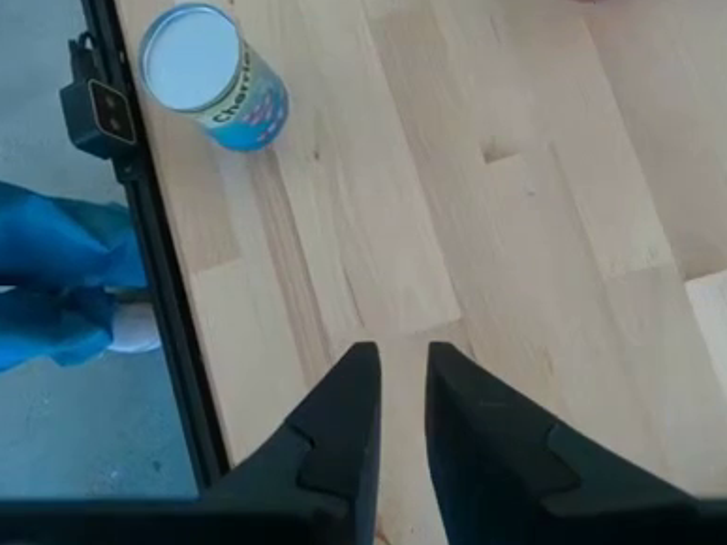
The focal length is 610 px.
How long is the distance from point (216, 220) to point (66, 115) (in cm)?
12.7

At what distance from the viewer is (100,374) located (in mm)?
1375

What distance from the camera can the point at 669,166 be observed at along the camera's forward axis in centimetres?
40.0

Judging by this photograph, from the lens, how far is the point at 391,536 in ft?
1.371

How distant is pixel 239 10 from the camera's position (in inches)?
18.28

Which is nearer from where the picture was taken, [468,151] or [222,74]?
[222,74]

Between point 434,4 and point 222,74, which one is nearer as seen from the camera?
point 222,74

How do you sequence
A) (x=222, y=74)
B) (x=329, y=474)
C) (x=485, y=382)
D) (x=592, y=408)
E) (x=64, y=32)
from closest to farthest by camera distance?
(x=329, y=474), (x=485, y=382), (x=222, y=74), (x=592, y=408), (x=64, y=32)

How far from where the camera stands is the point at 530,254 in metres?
0.413

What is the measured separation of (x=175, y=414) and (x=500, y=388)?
136.5 cm

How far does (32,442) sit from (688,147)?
148.2 cm

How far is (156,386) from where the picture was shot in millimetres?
1350

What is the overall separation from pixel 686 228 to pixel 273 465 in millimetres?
403

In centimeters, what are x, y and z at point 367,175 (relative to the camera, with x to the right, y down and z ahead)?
(0.2, -7.0, 43.7)

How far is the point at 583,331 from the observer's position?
40.4cm

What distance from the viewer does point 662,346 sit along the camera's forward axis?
394 millimetres

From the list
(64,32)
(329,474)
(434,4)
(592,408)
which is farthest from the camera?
(64,32)

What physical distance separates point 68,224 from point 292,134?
83.7cm

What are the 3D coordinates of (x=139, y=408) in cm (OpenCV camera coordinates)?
(-50.2, 30.5, 135.5)

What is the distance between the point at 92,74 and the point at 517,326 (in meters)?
0.360

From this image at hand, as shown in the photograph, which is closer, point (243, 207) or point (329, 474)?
point (329, 474)

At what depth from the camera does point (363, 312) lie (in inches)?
16.99

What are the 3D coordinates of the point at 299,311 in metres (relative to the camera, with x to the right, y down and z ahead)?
(-0.046, 0.028, 0.440)
